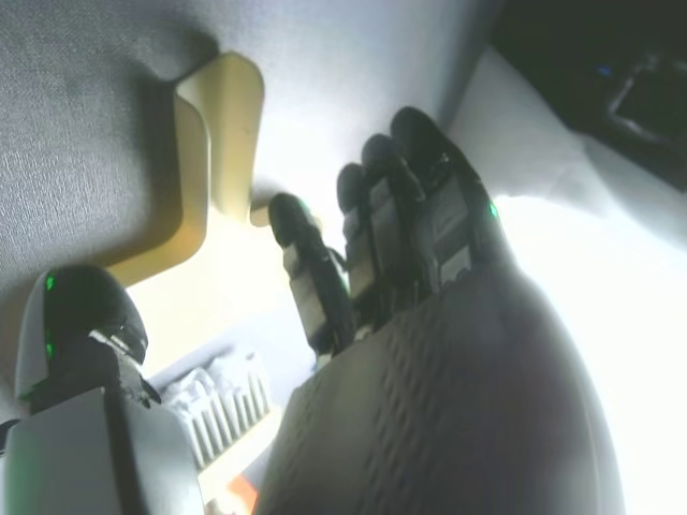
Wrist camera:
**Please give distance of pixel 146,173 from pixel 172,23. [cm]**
~5.6 cm

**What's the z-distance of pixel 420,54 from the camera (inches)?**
~9.7 in

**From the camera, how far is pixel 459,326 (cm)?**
~6.7 cm

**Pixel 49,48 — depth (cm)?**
~9.5 cm

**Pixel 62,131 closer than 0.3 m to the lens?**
yes

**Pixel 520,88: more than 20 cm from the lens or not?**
yes

